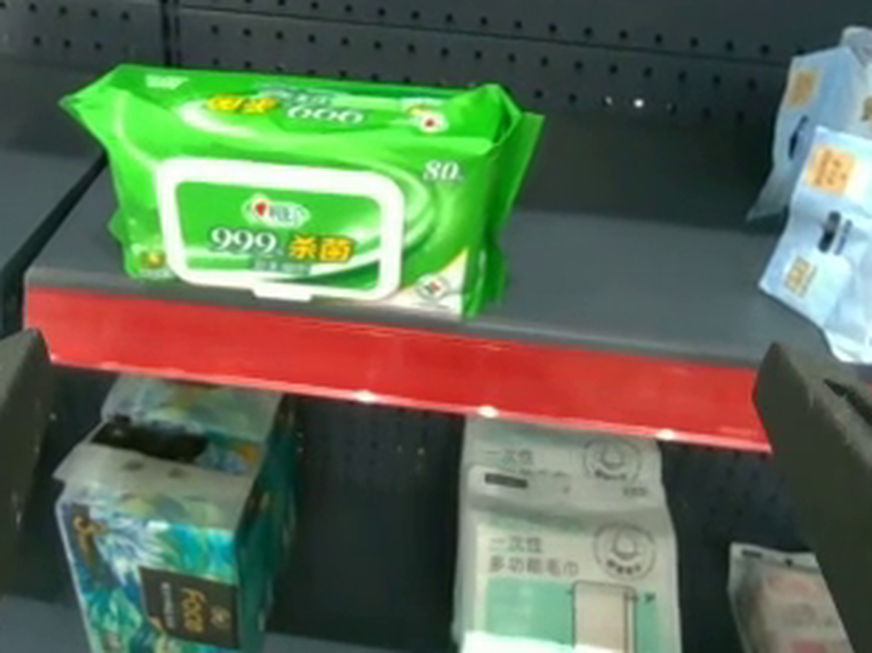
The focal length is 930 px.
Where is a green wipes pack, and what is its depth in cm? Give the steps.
Pixel: (307, 186)
Opposite edges: (114, 180), (512, 202)
Apparent size = sqrt((512 - 114)^2 + (202 - 180)^2) = 399 px
True size: about 18.8 cm
Distance = focal length * true size / apparent size = 930 * 18.8 / 399 = 43.8 cm
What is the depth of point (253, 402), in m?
0.729
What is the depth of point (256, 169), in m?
0.411
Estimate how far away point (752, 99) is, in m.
0.645
